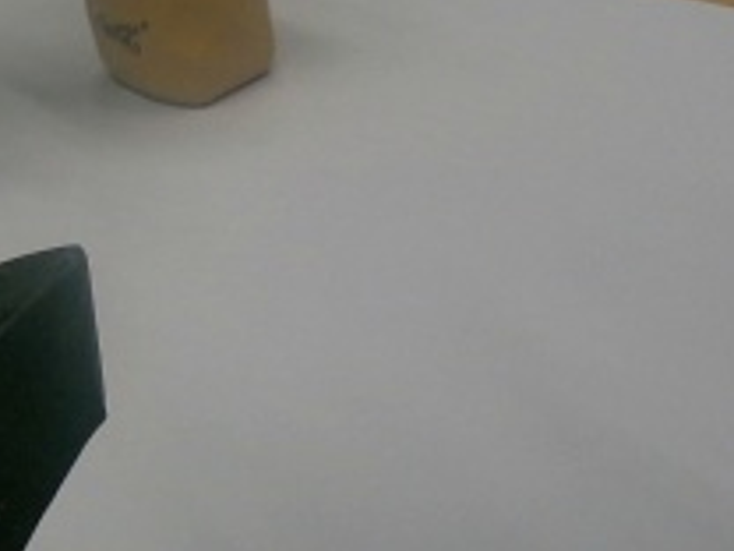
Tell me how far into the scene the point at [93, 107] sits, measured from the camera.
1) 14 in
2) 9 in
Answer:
1
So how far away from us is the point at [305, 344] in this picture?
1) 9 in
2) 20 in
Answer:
1
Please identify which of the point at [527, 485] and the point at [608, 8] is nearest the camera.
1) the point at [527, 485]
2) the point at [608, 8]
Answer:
1
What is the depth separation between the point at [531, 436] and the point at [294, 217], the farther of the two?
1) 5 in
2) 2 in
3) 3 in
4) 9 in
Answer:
3
